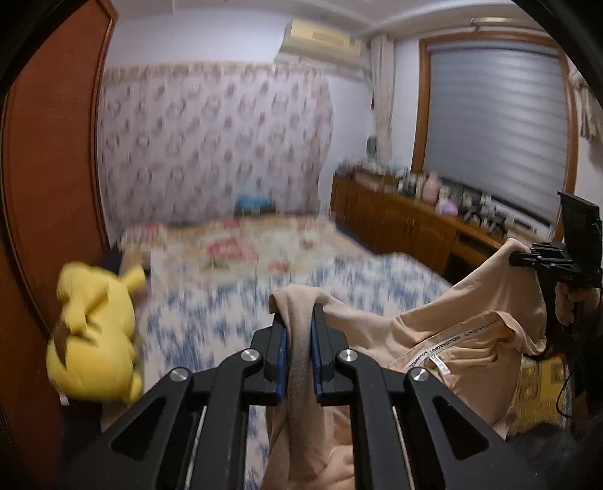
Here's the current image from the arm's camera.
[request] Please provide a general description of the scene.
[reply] The photo shows a bedroom in which black gripper jaws hold up a beige piece of fabric in front of a bed with patterned coverings. A wooden cabinet crowded with various items runs beneath a window with a closed blind, and a patterned curtain hangs on the far wall. A yellow plush toy rests beside the bed, near a reddish-brown wooden panel.
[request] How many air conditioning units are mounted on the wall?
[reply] There is one air conditioning unit on the wall.
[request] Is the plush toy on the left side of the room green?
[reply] No, it is yellow.
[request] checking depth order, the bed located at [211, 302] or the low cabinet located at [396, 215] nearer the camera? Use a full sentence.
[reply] Checking the bed located at [211, 302] against the low cabinet located at [396, 215], the one with less depth is the bed.
